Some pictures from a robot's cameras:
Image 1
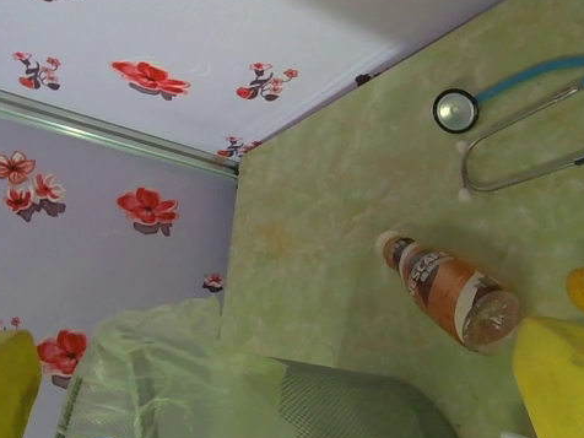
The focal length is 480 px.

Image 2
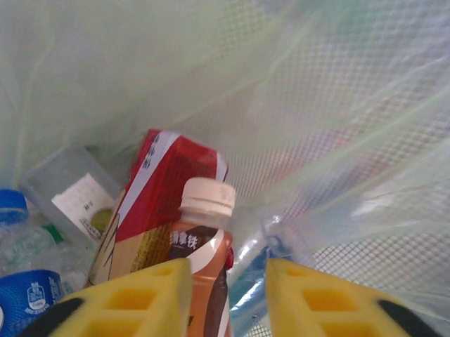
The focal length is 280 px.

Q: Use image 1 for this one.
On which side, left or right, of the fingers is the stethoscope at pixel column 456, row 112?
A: right
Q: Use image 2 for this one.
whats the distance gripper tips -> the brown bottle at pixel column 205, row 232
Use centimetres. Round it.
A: 6
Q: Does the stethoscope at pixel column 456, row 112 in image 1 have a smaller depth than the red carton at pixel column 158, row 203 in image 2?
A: No.
